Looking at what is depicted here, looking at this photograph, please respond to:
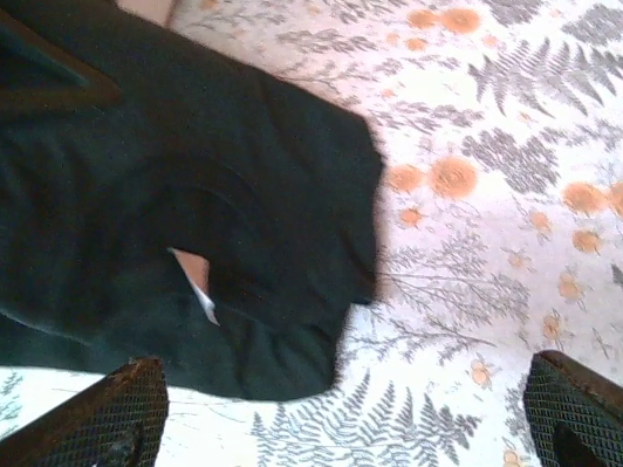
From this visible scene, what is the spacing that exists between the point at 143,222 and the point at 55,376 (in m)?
0.189

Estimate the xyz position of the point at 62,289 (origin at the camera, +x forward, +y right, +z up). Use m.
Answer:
(0.213, -0.113, -0.025)

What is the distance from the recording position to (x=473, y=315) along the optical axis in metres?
0.331

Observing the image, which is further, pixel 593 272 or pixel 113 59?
pixel 593 272

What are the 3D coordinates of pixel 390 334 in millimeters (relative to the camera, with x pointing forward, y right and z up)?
(335, 59, -74)

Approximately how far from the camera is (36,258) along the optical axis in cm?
20.5

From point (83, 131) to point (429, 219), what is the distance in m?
0.255

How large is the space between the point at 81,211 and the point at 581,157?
37.6 cm

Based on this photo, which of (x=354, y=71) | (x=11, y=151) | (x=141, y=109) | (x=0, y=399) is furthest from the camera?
(x=354, y=71)

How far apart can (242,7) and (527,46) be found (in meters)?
0.313

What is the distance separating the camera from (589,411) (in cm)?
6.9

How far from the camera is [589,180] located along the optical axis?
1.192 ft

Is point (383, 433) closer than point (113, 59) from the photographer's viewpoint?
No

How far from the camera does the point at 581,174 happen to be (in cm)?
36.7

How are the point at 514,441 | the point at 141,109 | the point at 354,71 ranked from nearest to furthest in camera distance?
the point at 141,109
the point at 514,441
the point at 354,71

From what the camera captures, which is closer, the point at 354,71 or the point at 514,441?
the point at 514,441

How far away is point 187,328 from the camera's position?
28.9 centimetres

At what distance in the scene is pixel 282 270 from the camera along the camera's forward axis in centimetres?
32.3

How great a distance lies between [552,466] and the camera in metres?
0.083

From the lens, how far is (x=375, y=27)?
0.476m

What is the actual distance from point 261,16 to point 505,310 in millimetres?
402

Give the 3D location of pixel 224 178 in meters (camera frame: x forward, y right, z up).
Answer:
(0.296, -0.056, 0.035)

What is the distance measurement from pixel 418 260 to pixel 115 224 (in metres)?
0.220
